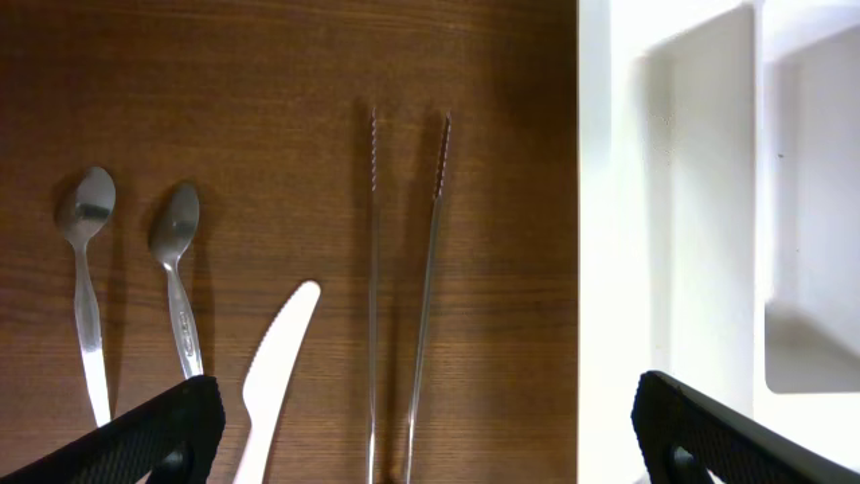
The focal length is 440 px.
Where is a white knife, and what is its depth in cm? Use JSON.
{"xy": [264, 390], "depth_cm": 23.7}
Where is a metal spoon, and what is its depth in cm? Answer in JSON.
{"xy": [175, 229], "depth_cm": 23.3}
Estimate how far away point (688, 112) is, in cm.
24.5
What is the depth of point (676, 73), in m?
0.250
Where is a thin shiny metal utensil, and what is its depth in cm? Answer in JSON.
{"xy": [85, 210], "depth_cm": 22.9}
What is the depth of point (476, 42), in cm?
25.1
